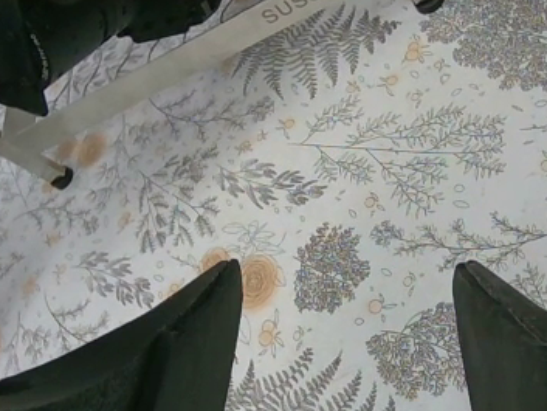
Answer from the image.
Pixel (2, 31) appears at a camera distance of 32.1 cm.
The distance from the camera to pixel (504, 120) is 37.3 cm.
The z-distance from the camera to pixel (278, 283) is 42.3 cm.
The distance from pixel (247, 354) to pixel (278, 283) is 5.2 cm.
For pixel (19, 5) versus pixel (169, 126), closer to the camera is pixel (19, 5).
Pixel (247, 354) lies at roughly 41.4 cm from the camera.
Pixel (75, 76) sits 68.3 cm from the camera.
